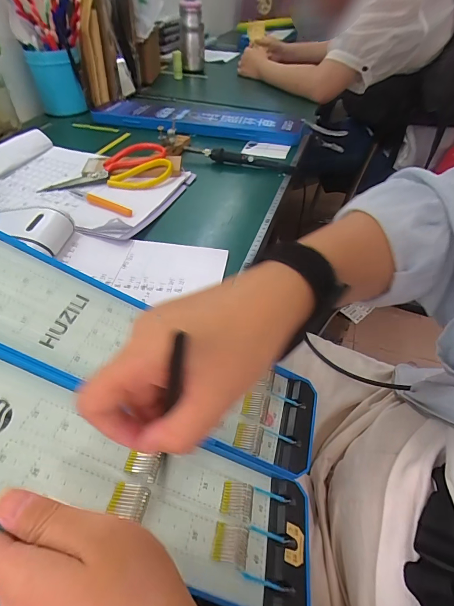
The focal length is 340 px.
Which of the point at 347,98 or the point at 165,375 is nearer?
the point at 165,375

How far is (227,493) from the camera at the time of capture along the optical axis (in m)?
0.235

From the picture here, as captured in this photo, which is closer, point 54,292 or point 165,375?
point 165,375

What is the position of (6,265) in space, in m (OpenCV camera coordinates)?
(-0.181, -0.031, 0.277)

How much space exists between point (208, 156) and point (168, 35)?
3.250 feet

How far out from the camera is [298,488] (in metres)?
0.256

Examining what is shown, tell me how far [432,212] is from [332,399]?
218 mm

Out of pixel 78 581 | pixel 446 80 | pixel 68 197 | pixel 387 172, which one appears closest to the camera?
pixel 78 581

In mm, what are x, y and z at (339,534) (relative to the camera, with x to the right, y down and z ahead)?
(86, 178, 261)

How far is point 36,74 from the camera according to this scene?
2.536ft

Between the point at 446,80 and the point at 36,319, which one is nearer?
the point at 36,319

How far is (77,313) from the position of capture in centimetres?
27.8

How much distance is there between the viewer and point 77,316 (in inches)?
10.89

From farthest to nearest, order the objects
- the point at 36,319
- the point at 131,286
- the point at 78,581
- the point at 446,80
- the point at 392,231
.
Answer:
the point at 446,80, the point at 131,286, the point at 36,319, the point at 392,231, the point at 78,581

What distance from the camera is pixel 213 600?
0.613 feet

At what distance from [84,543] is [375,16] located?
3.610ft

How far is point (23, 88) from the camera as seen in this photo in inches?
31.57

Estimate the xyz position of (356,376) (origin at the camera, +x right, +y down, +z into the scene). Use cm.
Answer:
(14.5, 8.2, 37.8)

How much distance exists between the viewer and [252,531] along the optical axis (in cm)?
22.4

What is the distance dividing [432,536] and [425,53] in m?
1.033

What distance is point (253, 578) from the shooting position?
202mm

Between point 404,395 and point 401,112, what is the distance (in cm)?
106.0

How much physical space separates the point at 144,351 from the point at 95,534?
0.296 ft
